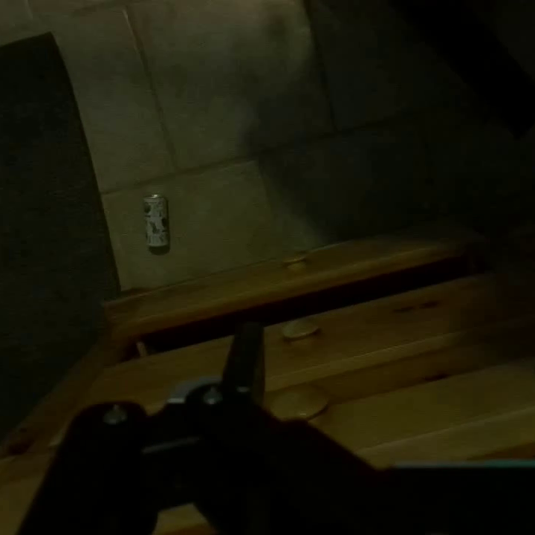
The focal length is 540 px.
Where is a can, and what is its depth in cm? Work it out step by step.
Pixel: (156, 222)
Edge pixels: (155, 194), (158, 253)
Apparent size = √((158 - 155)² + (253 - 194)²) = 59 px
Actual size ≈ 11.4 cm
Distance from the camera = focal length · actual size / apparent size = 540 · 11.4 / 59 = 104.3 cm
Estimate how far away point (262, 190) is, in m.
1.036
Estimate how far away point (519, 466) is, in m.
0.097
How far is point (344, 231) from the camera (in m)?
1.053
